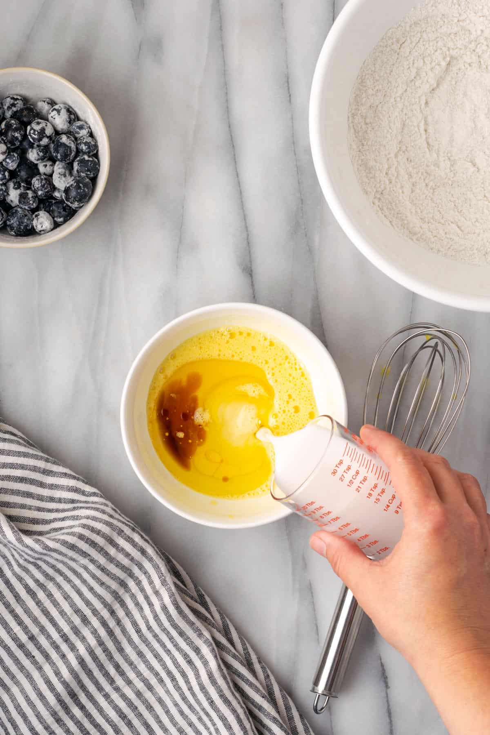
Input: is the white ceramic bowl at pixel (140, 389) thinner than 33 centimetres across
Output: yes
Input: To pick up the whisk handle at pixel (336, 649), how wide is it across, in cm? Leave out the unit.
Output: 1.8
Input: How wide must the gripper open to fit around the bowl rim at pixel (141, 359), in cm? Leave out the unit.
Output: 13.2
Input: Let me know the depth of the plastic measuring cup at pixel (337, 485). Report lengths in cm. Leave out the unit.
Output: 46.1
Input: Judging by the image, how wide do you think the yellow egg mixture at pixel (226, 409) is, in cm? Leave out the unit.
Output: 10.8
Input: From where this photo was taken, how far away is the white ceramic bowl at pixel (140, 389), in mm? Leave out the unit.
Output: 563
